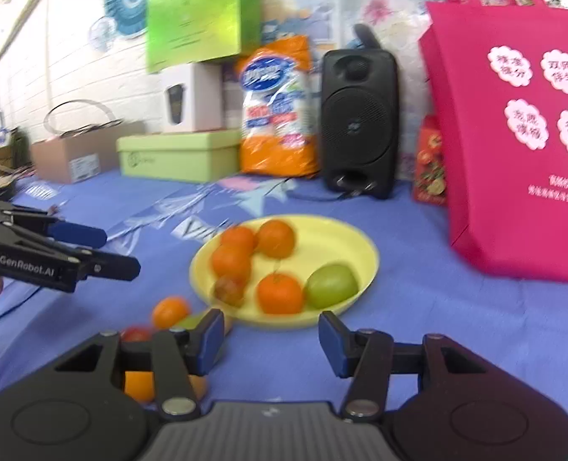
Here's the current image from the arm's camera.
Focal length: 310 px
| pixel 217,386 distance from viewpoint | 20.0 centimeters |
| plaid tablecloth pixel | plaid tablecloth not found |
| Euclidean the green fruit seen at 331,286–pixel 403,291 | 8.7 centimeters |
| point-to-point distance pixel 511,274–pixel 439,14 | 40.6 centimeters |
